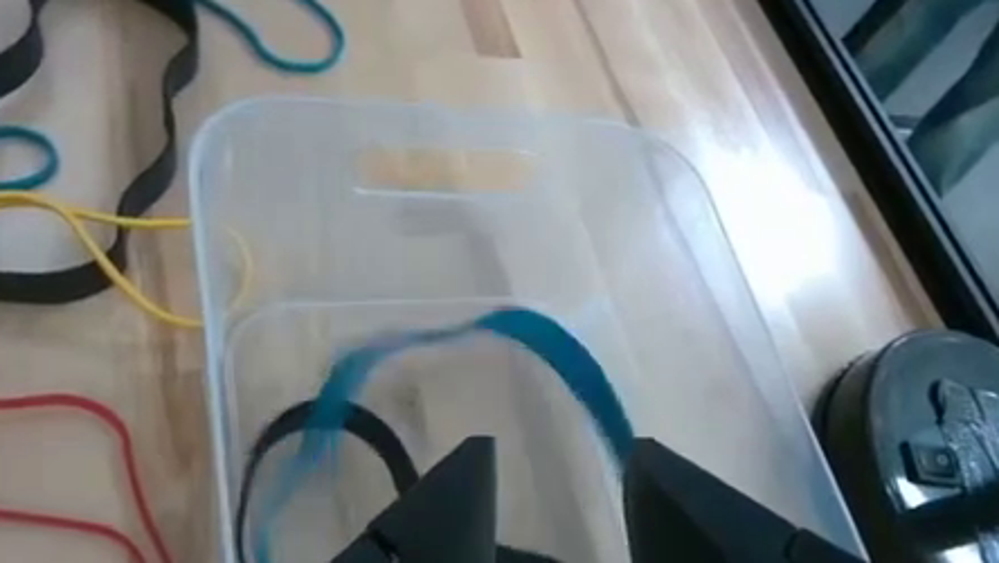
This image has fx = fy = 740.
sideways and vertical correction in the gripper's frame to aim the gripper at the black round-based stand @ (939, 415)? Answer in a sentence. The sideways and vertical offset from the gripper's axis to the black round-based stand @ (939, 415) is 15.3 centimeters to the right and 6.4 centimeters down.
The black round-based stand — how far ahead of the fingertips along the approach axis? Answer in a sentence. The remaining forward travel before the fingers are even with the black round-based stand is 15.6 centimeters.
